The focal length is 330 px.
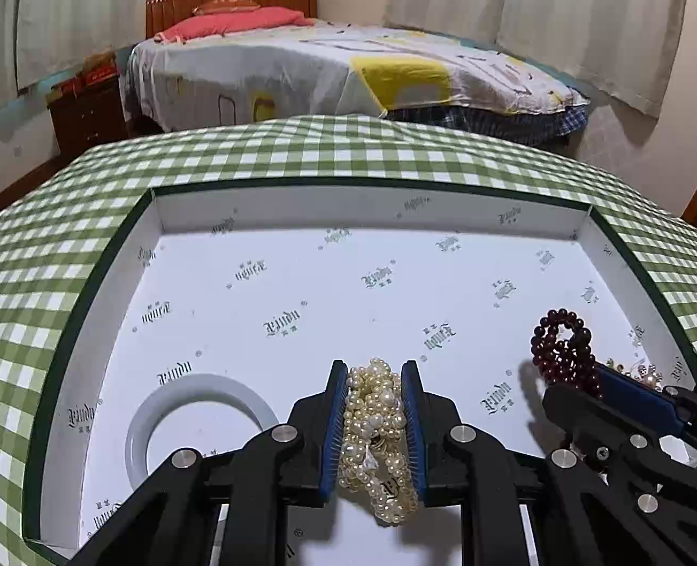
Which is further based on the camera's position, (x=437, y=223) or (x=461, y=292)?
(x=437, y=223)

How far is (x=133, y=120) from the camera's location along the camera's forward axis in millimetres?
1584

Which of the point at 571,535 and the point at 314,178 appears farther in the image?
the point at 314,178

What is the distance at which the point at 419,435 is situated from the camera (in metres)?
0.078

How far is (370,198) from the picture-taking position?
202 millimetres

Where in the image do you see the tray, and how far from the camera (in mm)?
(322,277), 180 mm

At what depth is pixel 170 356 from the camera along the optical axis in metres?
0.140

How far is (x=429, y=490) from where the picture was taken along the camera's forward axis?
0.062 m

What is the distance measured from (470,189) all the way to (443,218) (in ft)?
0.091

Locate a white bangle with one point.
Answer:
[198, 427]

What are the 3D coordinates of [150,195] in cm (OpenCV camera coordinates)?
(-13.0, -5.7, 18.1)

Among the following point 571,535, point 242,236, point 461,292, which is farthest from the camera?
point 242,236

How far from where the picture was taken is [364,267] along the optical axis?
0.187m

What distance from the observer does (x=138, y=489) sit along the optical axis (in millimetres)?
54

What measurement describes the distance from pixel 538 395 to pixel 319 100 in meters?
0.471

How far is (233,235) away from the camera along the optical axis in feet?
0.659

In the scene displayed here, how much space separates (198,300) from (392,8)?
2.240m

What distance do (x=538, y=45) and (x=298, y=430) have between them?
1.804 meters

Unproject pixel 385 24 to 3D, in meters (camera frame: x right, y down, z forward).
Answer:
(0.198, -1.679, 1.647)
